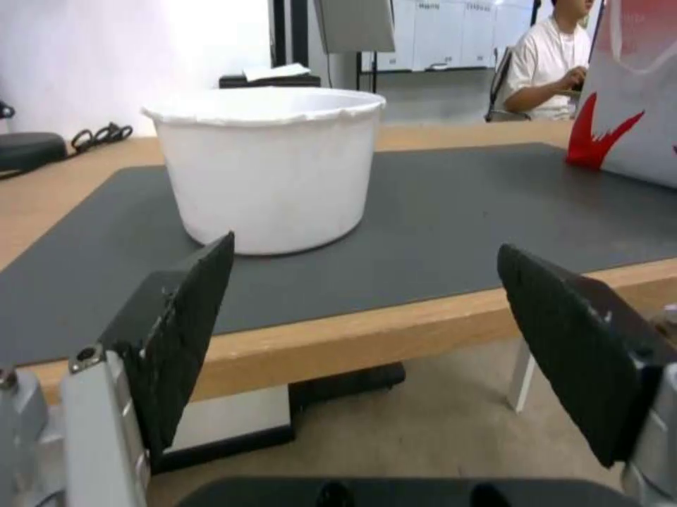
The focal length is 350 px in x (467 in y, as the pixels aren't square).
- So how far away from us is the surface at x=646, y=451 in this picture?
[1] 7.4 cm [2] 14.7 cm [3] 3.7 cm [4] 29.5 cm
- 1
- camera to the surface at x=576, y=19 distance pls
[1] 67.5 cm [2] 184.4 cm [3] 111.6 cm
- 2
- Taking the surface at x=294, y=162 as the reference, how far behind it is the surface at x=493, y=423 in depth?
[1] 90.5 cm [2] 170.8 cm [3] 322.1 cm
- 1
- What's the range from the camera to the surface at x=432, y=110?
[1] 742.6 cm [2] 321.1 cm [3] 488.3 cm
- 2
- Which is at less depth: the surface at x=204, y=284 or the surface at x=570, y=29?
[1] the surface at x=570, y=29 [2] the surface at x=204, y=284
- 2
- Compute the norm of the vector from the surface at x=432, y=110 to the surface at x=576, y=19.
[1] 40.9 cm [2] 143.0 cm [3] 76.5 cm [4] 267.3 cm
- 2
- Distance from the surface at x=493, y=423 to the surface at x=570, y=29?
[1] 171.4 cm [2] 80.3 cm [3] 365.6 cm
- 1
